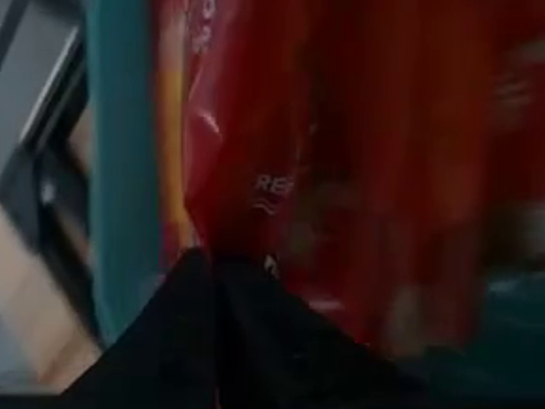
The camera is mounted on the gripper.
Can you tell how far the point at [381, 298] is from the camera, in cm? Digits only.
18.6
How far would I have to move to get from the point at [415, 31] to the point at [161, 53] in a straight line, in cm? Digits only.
8.7
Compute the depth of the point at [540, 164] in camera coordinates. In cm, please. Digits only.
22.6
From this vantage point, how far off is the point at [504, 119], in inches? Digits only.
8.7
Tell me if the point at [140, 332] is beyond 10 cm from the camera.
no
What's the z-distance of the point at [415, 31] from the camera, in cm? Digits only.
17.9
